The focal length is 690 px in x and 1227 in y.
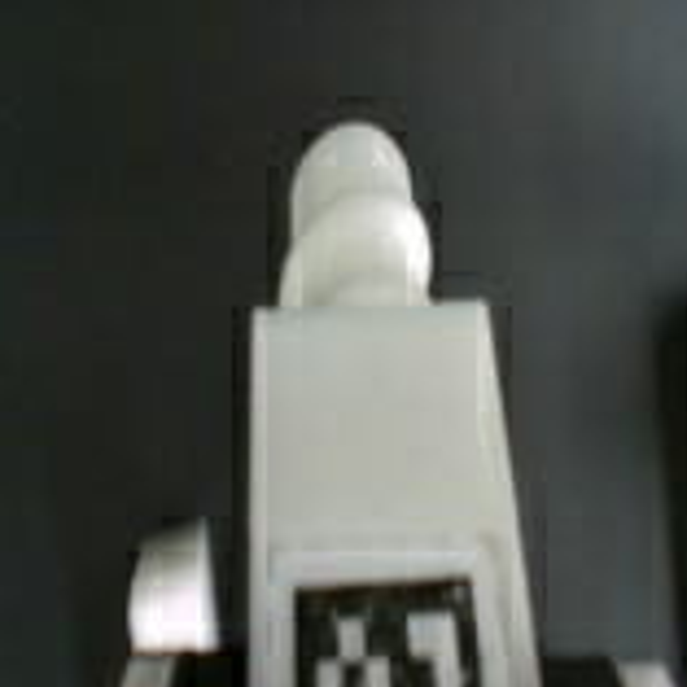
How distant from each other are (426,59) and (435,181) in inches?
0.95

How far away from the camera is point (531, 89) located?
24.7 centimetres

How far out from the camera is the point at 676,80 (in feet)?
0.84

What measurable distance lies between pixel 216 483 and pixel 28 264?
0.07 m

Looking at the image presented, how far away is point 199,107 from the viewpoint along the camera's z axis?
22.7 centimetres

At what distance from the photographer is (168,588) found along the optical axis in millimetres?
215

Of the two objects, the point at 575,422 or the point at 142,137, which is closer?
the point at 142,137

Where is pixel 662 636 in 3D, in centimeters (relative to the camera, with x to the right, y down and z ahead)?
(11.8, 6.1, 25.7)

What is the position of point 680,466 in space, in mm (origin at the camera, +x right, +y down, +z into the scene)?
(125, 26, 258)

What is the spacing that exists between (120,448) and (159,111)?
0.206 ft

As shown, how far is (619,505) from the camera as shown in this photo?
254 mm

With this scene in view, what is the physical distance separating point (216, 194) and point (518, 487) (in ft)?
0.40

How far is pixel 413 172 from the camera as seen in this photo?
24.0cm

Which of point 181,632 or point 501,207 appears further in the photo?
point 501,207

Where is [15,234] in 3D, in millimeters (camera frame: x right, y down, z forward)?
(-103, -19, 218)

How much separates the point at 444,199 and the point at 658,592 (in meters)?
0.12

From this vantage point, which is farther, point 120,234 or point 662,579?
point 662,579

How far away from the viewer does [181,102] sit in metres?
0.23

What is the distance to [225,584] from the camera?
0.23m

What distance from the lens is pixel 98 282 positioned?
0.22 meters

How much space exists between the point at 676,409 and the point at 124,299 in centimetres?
19.8
